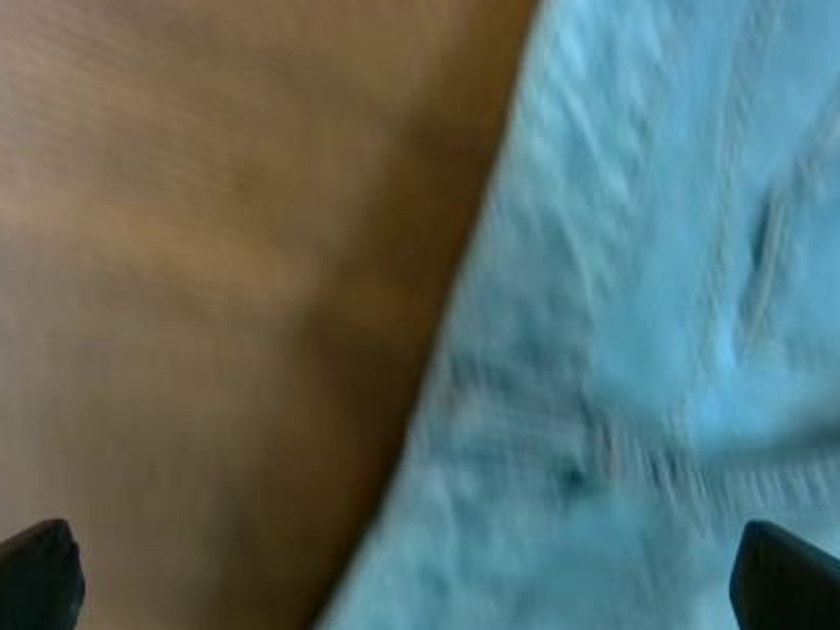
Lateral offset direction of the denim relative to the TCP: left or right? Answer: Right
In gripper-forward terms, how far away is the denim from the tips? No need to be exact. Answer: 13 centimeters
